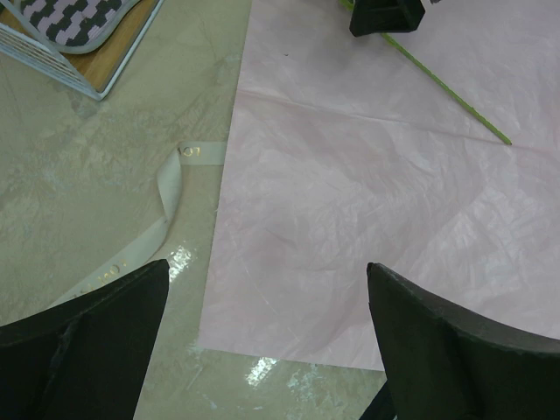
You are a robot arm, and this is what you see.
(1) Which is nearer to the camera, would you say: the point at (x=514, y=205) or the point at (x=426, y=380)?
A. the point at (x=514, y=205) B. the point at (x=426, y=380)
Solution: B. the point at (x=426, y=380)
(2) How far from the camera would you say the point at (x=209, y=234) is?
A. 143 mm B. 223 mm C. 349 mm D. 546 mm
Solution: C. 349 mm
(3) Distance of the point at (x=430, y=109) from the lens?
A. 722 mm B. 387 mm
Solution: B. 387 mm
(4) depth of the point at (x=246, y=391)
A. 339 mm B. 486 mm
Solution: A. 339 mm
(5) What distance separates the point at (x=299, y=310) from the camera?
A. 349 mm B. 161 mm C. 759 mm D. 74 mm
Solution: A. 349 mm
